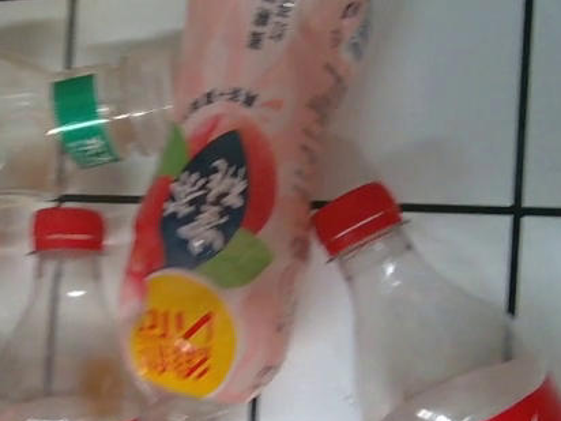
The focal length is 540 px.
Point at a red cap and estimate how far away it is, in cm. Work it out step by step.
Location: (365, 211)
Edges: (319, 235), (392, 198)
Apparent size = sqrt((392 - 319)^2 + (235 - 198)^2) = 82 px
Actual size: about 2.7 cm
Distance from the camera = focal length * actual size / apparent size = 540 * 2.7 / 82 = 17.8 cm
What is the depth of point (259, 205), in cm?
17.5
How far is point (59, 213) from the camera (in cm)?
21.2
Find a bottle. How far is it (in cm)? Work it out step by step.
Location: (63, 388)
Edges: (0, 407), (135, 400)
Apparent size = sqrt((135 - 0)^2 + (407 - 400)^2) = 135 px
Actual size: about 5.3 cm
Distance from the camera = focal length * actual size / apparent size = 540 * 5.3 / 135 = 21.2 cm
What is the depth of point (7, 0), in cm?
26.7
